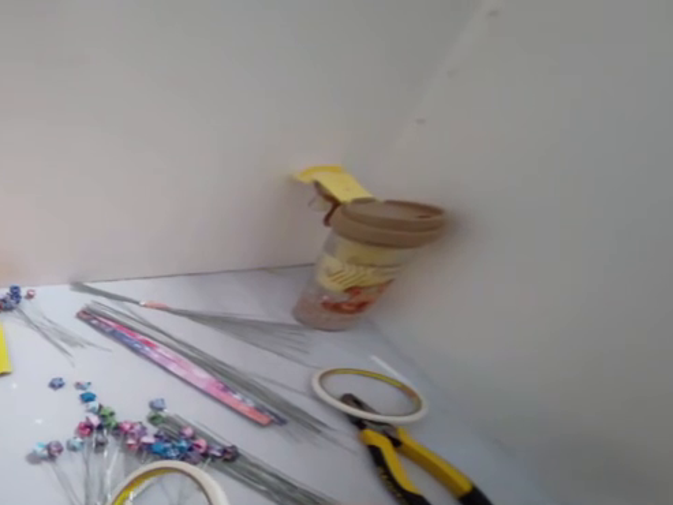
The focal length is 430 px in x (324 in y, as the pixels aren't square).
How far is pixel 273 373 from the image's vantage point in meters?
0.454

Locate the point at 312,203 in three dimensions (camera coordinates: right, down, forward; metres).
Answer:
(-0.025, -0.074, 0.570)

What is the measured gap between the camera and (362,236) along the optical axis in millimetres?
486

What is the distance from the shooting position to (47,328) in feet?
1.319

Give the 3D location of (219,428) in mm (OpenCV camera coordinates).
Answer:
(-76, 196, 360)

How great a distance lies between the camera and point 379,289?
20.93 inches

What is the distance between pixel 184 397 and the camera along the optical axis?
0.377 meters

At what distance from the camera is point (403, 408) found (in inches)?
17.77

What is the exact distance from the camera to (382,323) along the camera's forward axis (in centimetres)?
57.8

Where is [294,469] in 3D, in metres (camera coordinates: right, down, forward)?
(-0.017, 0.227, 0.357)

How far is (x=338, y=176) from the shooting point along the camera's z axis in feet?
1.836

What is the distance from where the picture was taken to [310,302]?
549 mm
